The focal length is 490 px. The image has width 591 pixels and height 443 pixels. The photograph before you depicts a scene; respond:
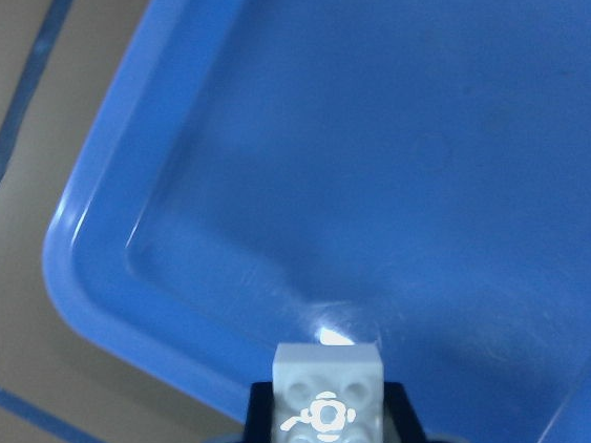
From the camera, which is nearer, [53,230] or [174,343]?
[53,230]

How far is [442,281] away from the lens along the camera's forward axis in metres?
0.217

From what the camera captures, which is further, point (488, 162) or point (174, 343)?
point (174, 343)

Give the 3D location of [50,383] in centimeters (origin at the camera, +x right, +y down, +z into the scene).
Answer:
(-12.4, 8.3, 24.5)

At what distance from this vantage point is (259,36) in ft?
0.704

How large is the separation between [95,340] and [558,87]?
0.231 meters

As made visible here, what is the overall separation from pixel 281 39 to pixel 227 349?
0.144m

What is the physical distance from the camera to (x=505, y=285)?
0.215 metres

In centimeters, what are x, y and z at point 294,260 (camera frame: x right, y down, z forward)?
(0.0, 1.8, 22.4)

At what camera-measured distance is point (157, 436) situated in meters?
0.242

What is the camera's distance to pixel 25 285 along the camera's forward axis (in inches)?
9.47

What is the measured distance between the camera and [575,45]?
202mm

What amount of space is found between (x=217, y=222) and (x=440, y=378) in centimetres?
12.5

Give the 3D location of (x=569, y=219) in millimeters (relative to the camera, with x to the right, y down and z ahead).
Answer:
(117, -1, 209)

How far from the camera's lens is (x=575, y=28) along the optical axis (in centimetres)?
20.1

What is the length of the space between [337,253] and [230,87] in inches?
3.48

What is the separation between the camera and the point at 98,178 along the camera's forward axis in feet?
0.701

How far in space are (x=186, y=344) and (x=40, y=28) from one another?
16.2 cm

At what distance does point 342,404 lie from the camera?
141 mm

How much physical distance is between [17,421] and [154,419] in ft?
0.246
